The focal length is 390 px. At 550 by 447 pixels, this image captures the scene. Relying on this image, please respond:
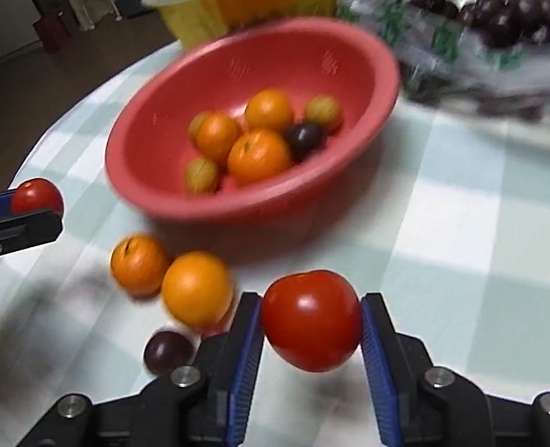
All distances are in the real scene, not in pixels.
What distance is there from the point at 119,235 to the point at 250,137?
12.3 cm

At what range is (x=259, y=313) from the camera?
0.373ft

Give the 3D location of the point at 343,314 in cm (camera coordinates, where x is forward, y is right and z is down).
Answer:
(10.7, 1.9, 2.6)

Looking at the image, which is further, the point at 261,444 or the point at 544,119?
the point at 544,119

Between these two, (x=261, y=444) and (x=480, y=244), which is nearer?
(x=261, y=444)

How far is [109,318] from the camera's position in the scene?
230mm

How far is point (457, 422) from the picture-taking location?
2.40 inches

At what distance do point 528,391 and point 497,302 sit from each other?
1.91 inches

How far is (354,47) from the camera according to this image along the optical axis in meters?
0.241

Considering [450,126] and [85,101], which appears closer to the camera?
[450,126]

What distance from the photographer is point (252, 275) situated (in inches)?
8.64

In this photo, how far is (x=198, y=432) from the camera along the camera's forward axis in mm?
70

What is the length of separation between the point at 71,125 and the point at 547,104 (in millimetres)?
488

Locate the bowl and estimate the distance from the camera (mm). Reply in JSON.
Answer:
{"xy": [246, 204], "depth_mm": 175}

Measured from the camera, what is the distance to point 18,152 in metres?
1.602

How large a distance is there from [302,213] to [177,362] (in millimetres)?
114

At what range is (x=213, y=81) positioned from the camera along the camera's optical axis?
0.304 meters

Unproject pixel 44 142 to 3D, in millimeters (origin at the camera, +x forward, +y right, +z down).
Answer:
(420, -293, -98)

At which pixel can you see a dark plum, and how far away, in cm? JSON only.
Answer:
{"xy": [167, 351], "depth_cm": 18.1}
